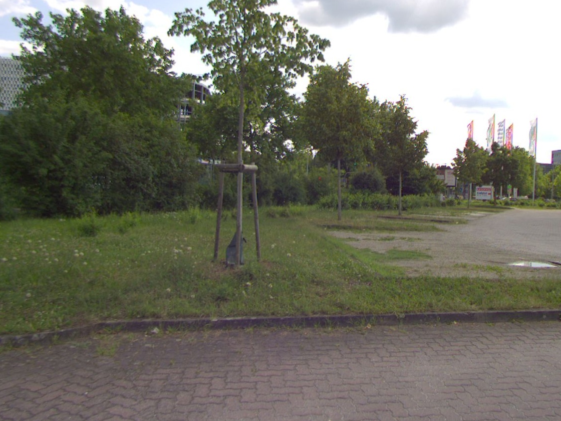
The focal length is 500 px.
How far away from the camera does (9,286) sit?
20.7 ft

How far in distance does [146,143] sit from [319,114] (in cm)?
703

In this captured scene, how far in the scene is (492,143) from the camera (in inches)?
2562

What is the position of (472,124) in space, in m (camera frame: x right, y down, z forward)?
(28.35, -12.21, 71.05)

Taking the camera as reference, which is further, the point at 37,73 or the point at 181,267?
the point at 37,73

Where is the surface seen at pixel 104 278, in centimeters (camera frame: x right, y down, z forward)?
(-214, 80, 632)

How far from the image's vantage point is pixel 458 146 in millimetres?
44338

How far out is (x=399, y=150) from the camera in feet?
80.1

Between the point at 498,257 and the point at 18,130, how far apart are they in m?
14.0

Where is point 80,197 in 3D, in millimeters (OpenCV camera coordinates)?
(-6356, -411, 16500)

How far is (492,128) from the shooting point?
65.0 meters

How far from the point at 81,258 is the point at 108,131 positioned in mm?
11023

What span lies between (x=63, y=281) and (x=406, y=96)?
21745 millimetres

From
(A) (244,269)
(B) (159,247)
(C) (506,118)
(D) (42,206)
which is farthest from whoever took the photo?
(C) (506,118)

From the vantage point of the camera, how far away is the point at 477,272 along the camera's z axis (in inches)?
311

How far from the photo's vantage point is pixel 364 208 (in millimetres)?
26967

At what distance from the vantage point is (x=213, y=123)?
126 ft

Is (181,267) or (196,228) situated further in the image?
(196,228)

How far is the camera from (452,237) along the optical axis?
13982mm

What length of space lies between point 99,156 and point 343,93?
28.5ft

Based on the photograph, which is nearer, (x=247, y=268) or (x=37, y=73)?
(x=247, y=268)

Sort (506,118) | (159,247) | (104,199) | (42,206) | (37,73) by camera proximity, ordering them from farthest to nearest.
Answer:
(506,118), (37,73), (104,199), (42,206), (159,247)

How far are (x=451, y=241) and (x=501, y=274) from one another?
5.85 m
